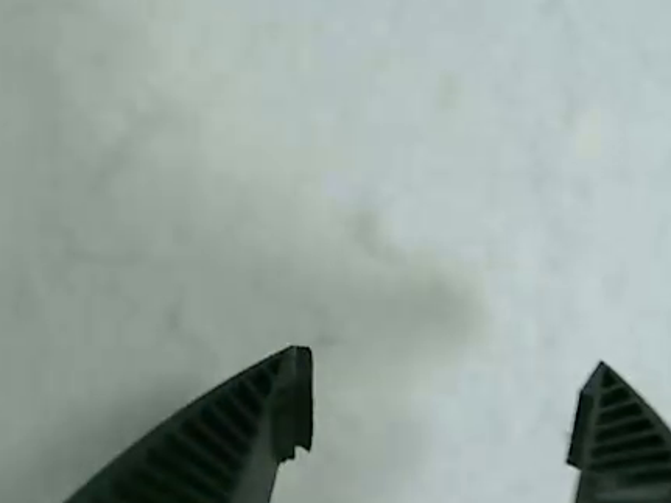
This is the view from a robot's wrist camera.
> What's the distance from my viewpoint to the surface at (92, 270)?
A. 0.15 meters
B. 0.30 meters
A
> Tell me the distance from the camera to the surface at (550, 61).
A. 0.27 meters
B. 0.17 meters
B
> What is the Euclidean distance between the surface at (200, 341) and the surface at (259, 100)?
A. 0.04 meters
B. 0.05 meters
B
> How far from the camera would you say the surface at (139, 116) is?
A. 0.08 meters
B. 0.16 meters
B
> Along the viewing direction, how far away is the surface at (368, 334)?
A. 0.30 meters
B. 0.60 meters
C. 0.15 meters
C
> What's the depth to the surface at (259, 100)?
A. 0.16 meters
B. 0.25 meters
C. 0.39 meters
D. 0.61 meters
A
> Compute the depth of the surface at (200, 341) in camera coordinates.
A. 0.15 meters
B. 0.07 meters
A
